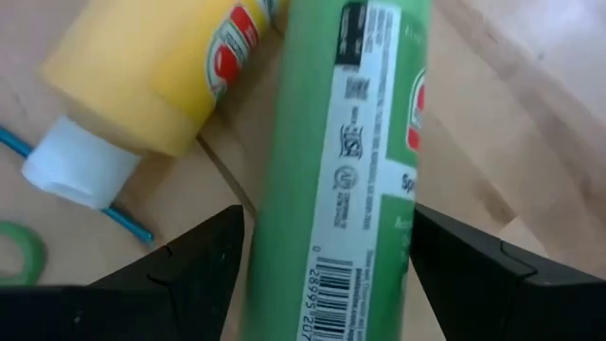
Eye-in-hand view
Input: need to line the fingers up with the white cap, which way, left or right?
Output: left
Input: How far away from the fingertips is the bottle at (x=331, y=242)? No need to be exact. Write numbers in words.
Output: one inch
